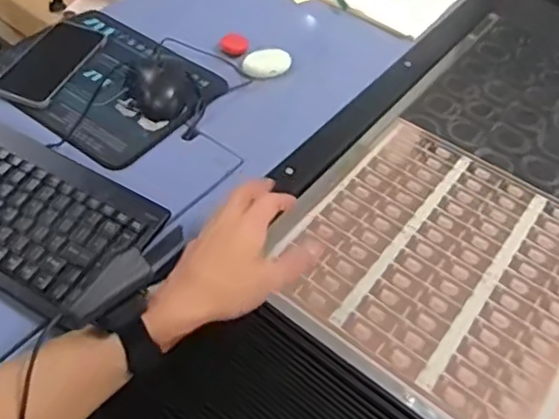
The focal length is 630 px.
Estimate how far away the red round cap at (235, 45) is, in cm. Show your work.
Opposite edges: (218, 44), (249, 44)
True size ≈ 4.3 cm
Size in the image = 249 − 218 = 31 px
Distance from the camera = focal length × true size / size in the image = 630 × 4.3 / 31 = 87.4 cm
